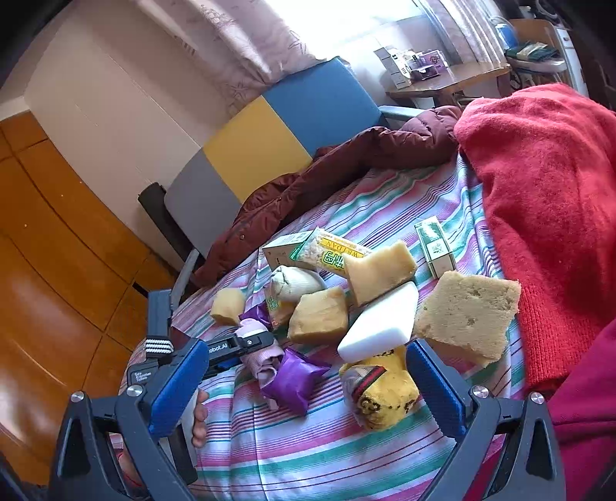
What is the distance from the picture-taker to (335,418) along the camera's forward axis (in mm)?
196

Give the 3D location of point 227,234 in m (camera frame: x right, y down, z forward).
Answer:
(-0.186, -0.084, 0.530)

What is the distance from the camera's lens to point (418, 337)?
165 mm

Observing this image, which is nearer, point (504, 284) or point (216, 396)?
point (504, 284)

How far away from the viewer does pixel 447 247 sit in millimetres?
215

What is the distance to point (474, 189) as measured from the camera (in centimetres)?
26.8

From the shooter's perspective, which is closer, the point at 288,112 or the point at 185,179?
the point at 288,112

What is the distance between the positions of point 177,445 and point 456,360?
0.885 feet

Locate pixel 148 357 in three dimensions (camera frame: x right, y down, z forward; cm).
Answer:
(-15.0, 8.3, 17.8)

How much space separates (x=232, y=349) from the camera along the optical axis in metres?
0.215

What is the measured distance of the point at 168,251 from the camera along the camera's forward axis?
4.881 feet

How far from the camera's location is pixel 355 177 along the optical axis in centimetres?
48.5

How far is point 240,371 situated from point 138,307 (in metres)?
1.224

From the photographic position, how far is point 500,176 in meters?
0.189

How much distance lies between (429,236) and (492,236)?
7.6 centimetres

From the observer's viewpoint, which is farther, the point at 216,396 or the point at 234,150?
the point at 234,150

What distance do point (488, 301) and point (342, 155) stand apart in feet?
1.303

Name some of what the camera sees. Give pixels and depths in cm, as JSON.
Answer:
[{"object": "striped sheet", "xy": [308, 455], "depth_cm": 17.9}, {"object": "cream sock ball", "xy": [297, 285], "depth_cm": 28.8}, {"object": "green box", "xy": [435, 247], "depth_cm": 22.6}, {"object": "white block", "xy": [381, 324], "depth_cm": 16.6}, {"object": "maroon jacket", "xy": [347, 166], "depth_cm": 45.1}, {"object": "snack packet", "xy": [331, 254], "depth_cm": 29.9}]
